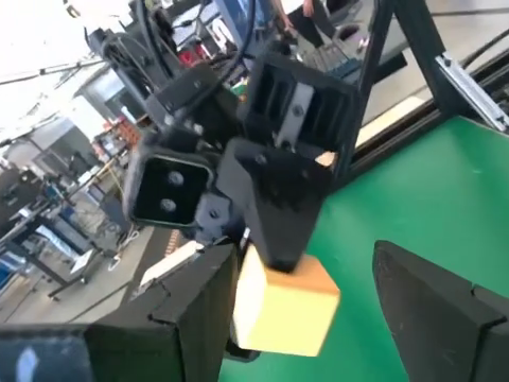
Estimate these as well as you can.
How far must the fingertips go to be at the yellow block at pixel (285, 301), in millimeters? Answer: 23
